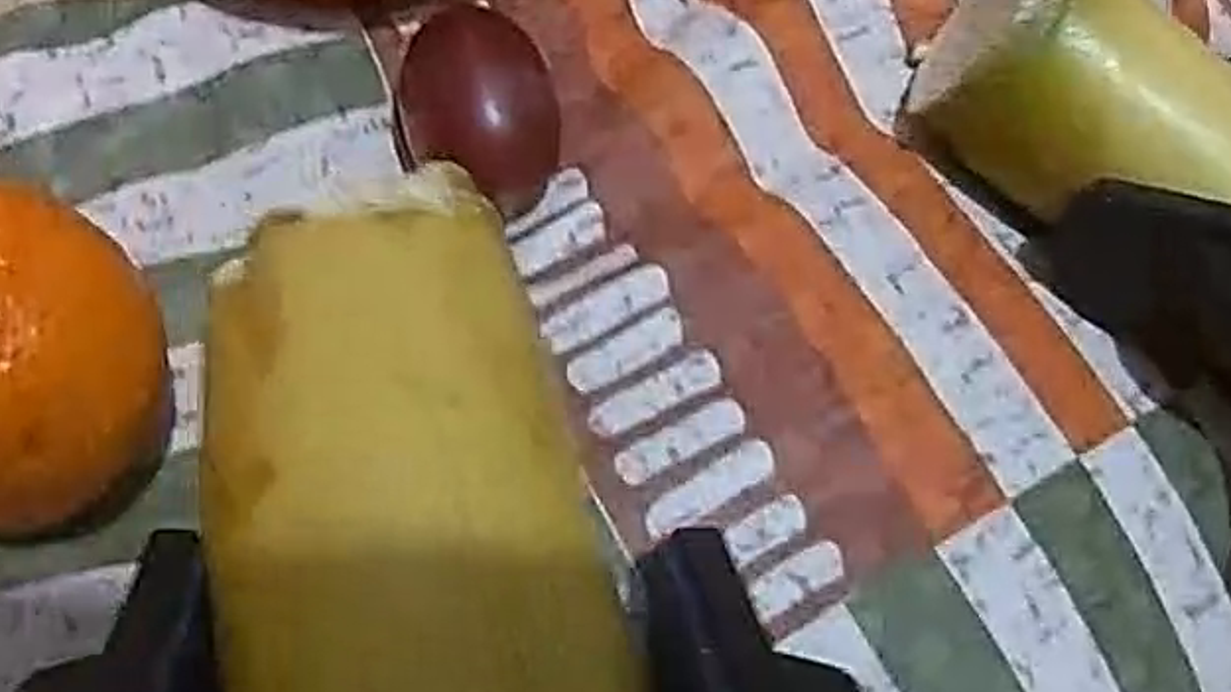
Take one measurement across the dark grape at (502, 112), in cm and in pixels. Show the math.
Real span: about 2.2 cm
Endpoints: (400, 60), (561, 143)
Span in pixels = sqrt((561 - 400)^2 + (143 - 60)^2) = 181 px
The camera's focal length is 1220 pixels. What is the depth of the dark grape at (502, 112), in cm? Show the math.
Depth = focal length * real span / span in pixels = 1220 * 2.2 / 181 = 14.8 cm
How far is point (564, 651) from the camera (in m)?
0.09
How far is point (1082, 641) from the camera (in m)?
0.12
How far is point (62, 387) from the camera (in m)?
0.11
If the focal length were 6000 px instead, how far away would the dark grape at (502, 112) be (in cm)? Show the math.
Depth = focal length * real span / span in pixels = 6000 * 2.2 / 181 = 72.9 cm
